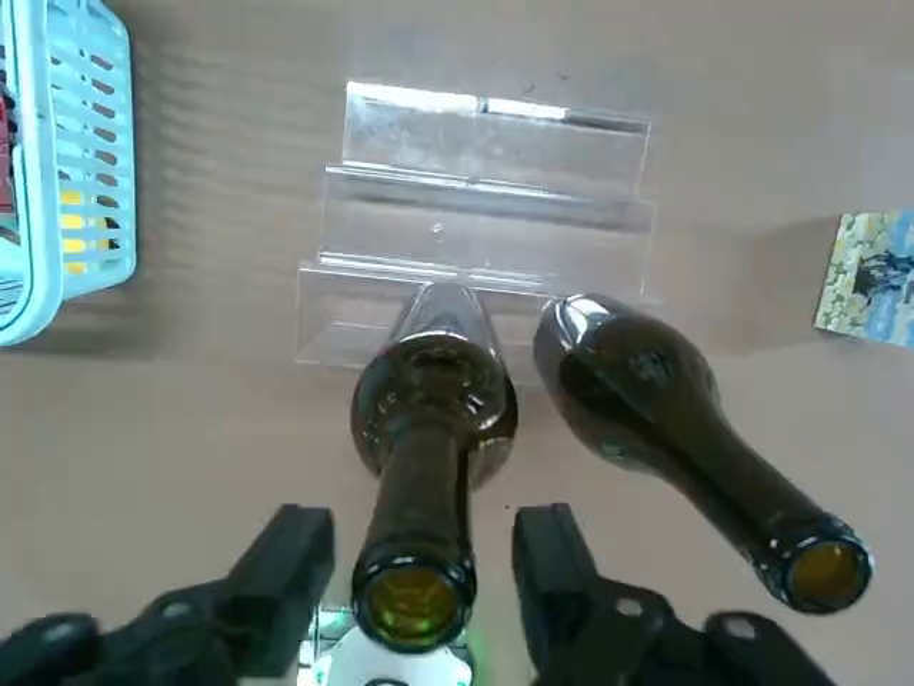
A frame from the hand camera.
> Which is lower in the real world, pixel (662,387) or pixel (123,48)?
It's pixel (123,48).
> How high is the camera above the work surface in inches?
It's 22.7 in up.
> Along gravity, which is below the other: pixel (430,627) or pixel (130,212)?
Pixel (130,212) is lower.
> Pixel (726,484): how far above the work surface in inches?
It's 15.8 in up.
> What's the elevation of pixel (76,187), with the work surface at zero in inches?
Its height is 4.1 in.
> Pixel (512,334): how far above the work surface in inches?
It's 0.0 in up.
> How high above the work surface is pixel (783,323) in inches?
It's 0.0 in up.
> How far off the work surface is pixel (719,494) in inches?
Its height is 15.8 in.
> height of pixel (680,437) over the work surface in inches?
It's 14.3 in up.
